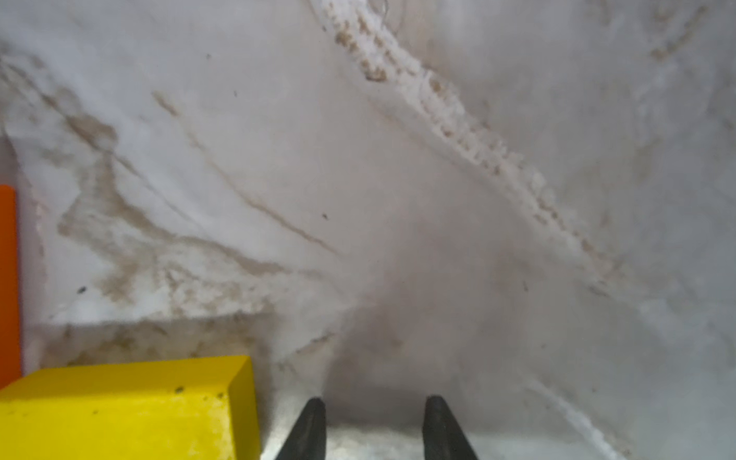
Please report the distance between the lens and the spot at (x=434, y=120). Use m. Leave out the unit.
0.090
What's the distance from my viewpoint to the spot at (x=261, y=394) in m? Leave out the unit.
0.101
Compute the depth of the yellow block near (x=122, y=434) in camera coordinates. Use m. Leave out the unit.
0.087
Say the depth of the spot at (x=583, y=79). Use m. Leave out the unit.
0.088
